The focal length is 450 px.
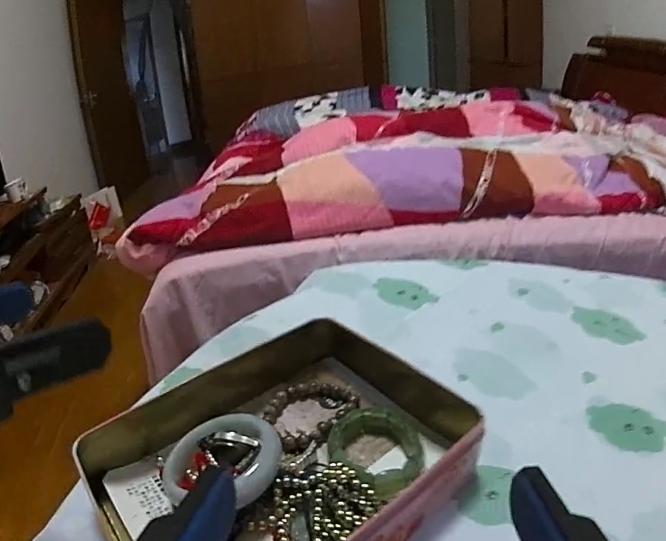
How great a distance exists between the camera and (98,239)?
90.43 inches

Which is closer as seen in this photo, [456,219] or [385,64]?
[456,219]

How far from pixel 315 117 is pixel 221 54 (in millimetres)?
1675

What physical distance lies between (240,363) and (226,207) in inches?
27.92

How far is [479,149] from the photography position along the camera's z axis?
1.026m

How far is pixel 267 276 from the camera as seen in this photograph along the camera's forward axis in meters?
0.889

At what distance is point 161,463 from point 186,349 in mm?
713

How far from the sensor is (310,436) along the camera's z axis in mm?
264

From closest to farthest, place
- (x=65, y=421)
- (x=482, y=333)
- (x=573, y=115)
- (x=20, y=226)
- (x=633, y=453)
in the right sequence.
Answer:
(x=633, y=453) → (x=482, y=333) → (x=65, y=421) → (x=573, y=115) → (x=20, y=226)

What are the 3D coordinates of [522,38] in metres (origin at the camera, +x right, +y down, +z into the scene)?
(1.402, -1.900, 2.958)

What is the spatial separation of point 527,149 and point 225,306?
85.0 centimetres

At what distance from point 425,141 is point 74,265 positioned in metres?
1.786

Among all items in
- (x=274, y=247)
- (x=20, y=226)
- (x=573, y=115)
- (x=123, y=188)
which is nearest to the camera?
(x=274, y=247)

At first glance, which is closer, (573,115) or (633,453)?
(633,453)

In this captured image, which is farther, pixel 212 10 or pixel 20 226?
pixel 212 10

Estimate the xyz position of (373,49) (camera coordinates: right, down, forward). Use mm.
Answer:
(251, -1593, 2897)

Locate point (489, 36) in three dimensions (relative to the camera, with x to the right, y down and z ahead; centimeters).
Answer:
(111.3, -183.5, 292.1)

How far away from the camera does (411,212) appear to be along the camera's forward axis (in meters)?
0.930

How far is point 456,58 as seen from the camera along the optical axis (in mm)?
3088

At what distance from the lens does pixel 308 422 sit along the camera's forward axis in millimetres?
283

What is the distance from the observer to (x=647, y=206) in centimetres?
98.6

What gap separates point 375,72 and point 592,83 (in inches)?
57.63

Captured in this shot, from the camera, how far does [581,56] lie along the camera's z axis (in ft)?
7.542
